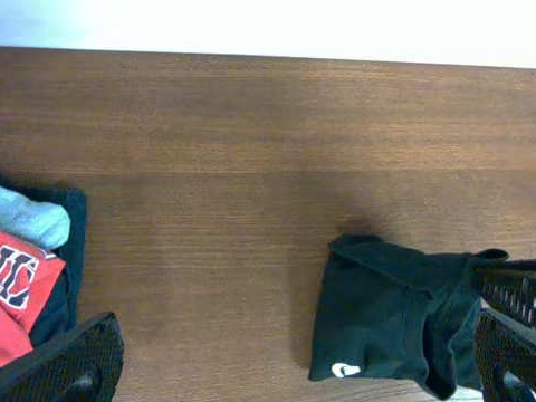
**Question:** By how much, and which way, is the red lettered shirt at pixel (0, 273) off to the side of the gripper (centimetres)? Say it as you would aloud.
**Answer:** left by twenty-one centimetres

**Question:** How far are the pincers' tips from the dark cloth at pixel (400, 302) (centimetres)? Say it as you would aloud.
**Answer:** twenty-eight centimetres

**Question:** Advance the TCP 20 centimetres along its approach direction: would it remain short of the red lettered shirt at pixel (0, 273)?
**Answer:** no

